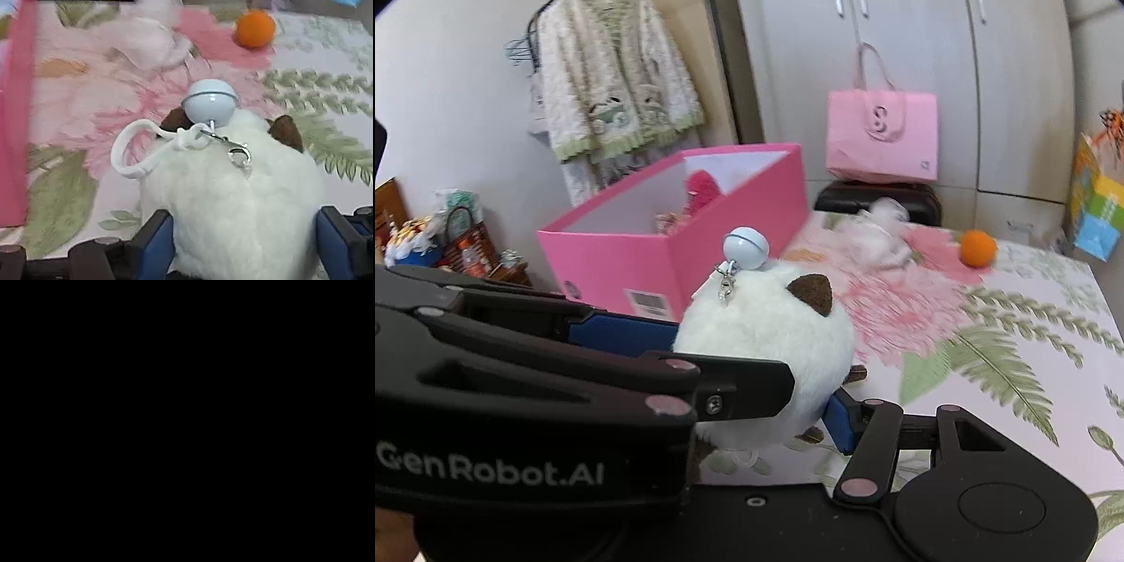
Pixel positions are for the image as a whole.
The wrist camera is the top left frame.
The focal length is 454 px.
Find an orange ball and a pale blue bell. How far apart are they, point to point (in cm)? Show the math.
Orange ball: at (255, 29), depth ≈ 47.0 cm
Pale blue bell: at (209, 102), depth ≈ 16.0 cm
Gap across the image ≈ 8.8 cm
Depth gap = 47.0 - 16.0 = 31.0 cm
Distance = sqrt(gap across the image^2 + depth gap^2) = sqrt(8.8^2 + 31.0^2) = 32.2 cm
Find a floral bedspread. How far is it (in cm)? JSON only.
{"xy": [358, 127], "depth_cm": 41.9}
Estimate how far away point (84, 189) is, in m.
0.29
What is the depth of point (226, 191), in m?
0.14
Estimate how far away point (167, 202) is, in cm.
15.0
